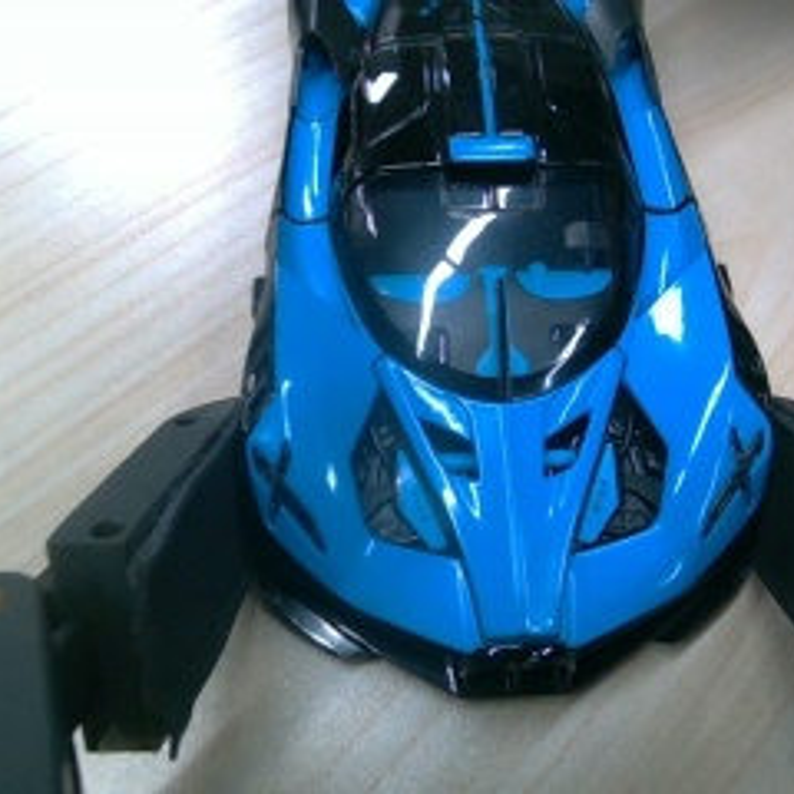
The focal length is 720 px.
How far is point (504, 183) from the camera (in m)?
0.09
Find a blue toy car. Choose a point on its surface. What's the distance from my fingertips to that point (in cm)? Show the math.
Where the fingertips would meet: at (491, 445), depth ≈ 11.4 cm
Blue toy car: at (511, 431), depth ≈ 8.0 cm
Forward = object depth - fingertip depth = 8.0 - 11.4 = -3.4 cm
Right of the fingertips ≈ -0.1 cm
Down from the fingertips ≈ -0.4 cm
Straight-line distance = √(forward² + right² + down²) = √((-3.4)² + (-0.1)² + (-0.4)²) = 3.4 cm
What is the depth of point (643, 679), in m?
0.10
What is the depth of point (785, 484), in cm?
8.2
